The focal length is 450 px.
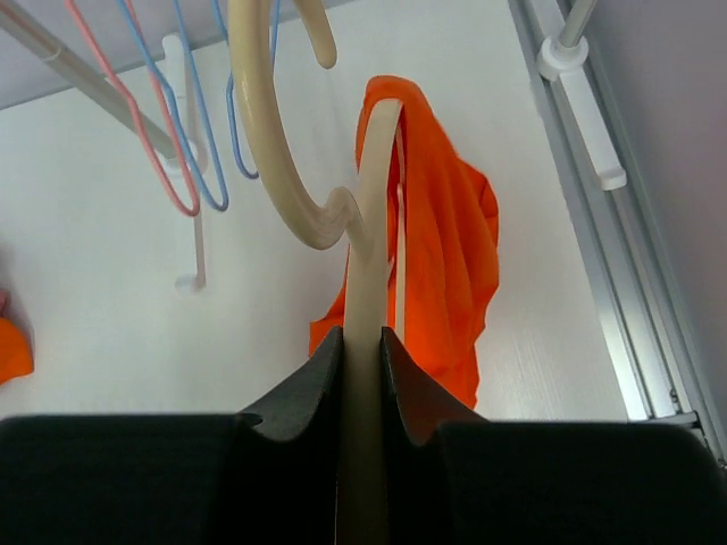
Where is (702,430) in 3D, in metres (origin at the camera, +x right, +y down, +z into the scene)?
(0.386, 0.182, 0.502)

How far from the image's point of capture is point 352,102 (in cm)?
60.6

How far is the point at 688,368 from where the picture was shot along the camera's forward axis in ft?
1.695

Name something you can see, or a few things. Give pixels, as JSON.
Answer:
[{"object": "cream plastic hanger", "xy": [365, 226]}]

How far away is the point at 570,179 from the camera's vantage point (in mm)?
551

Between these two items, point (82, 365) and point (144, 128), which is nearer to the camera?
point (144, 128)

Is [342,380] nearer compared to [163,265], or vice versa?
[342,380]

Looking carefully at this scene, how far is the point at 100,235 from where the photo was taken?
636mm

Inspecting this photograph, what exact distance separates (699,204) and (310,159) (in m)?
0.454

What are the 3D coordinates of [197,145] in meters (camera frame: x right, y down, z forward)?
(-0.233, -0.175, 0.619)

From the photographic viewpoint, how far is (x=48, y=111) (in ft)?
2.242

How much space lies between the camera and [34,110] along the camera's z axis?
2.256 ft

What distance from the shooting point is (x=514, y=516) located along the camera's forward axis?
3.0cm

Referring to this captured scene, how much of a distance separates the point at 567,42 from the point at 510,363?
1.273ft

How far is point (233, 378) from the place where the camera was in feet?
1.887

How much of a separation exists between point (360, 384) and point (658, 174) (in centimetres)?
54.8

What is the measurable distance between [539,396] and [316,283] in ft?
0.996
